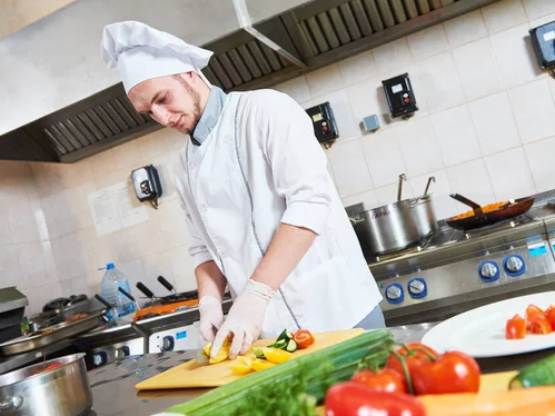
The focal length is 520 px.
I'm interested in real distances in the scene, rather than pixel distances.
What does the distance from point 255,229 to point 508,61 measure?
5.51 ft

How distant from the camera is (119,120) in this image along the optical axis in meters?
3.17

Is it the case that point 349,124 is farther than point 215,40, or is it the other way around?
point 349,124

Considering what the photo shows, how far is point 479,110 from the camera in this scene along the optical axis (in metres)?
2.49

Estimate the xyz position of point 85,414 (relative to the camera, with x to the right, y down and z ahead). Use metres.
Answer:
(-0.39, 0.42, 1.07)

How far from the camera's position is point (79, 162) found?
3515mm

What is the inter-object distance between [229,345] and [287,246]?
0.91ft

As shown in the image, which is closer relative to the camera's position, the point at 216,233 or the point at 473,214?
the point at 216,233

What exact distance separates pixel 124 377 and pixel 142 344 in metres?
1.23

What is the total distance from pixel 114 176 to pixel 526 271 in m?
2.53

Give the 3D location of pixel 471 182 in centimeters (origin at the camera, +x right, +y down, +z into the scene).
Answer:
(95, -12, 252)

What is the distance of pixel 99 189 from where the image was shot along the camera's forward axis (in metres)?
3.45

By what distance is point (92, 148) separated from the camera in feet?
10.9

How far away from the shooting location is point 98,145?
331cm

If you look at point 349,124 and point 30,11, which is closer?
point 349,124

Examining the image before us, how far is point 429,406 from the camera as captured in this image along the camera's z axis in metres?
0.53

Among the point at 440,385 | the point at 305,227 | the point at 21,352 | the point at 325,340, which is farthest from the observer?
the point at 21,352

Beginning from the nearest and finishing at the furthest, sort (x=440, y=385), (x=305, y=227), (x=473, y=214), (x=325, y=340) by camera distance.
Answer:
(x=440, y=385), (x=325, y=340), (x=305, y=227), (x=473, y=214)

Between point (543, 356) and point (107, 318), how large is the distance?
8.73 ft

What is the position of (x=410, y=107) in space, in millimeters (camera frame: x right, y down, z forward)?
(659, -497, 2541)

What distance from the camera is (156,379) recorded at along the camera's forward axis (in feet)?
3.84

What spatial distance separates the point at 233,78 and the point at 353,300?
5.91 ft

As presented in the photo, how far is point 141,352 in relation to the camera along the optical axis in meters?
2.56
